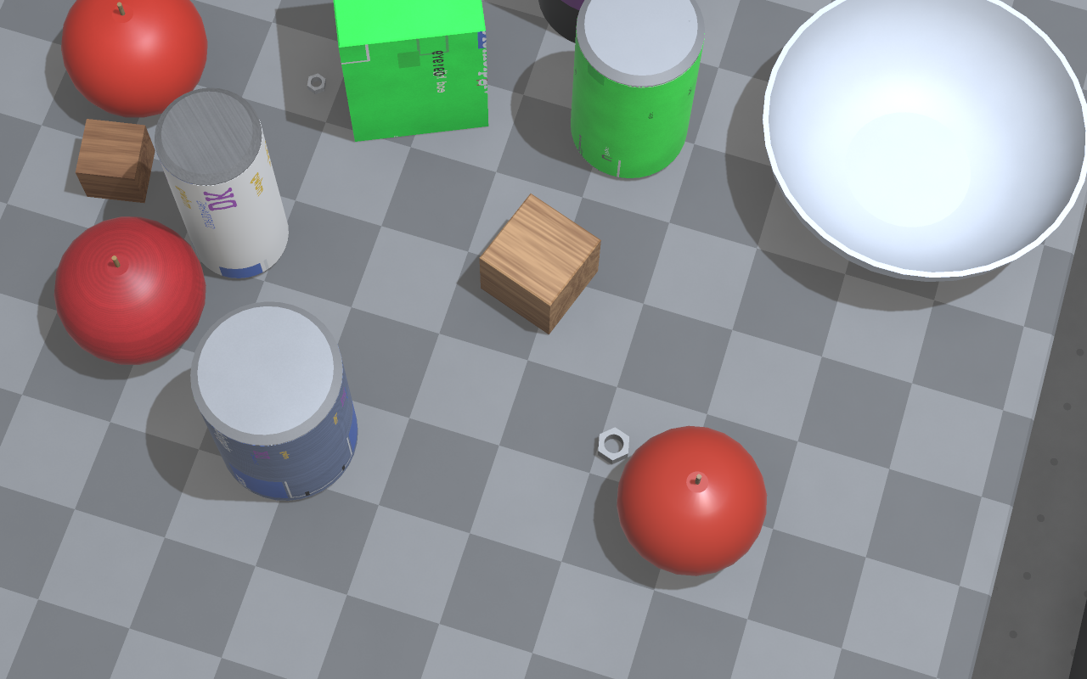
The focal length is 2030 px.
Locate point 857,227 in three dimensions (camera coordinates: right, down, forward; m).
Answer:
(0.174, -0.062, 1.126)

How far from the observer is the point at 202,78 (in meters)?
1.159

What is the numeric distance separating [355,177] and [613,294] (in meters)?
0.160

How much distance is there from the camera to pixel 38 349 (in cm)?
110.2

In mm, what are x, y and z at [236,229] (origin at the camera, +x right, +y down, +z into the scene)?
(-159, -57, 1051)

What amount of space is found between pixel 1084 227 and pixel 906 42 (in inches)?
31.55

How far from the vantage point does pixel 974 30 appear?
113.3 cm

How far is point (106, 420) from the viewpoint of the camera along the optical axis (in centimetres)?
108.9

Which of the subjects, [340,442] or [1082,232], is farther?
[1082,232]

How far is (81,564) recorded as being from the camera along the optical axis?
1062mm

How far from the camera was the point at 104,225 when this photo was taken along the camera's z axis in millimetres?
1059

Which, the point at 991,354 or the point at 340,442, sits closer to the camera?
the point at 340,442

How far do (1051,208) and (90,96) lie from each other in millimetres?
526

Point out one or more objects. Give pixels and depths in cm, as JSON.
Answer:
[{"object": "can", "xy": [276, 400], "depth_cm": 97.9}, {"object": "box", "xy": [413, 65], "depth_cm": 106.9}]

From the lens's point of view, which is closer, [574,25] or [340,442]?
[340,442]

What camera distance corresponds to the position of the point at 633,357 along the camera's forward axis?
110.5 cm

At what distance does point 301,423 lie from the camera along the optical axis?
3.199ft

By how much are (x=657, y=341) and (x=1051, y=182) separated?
232 mm
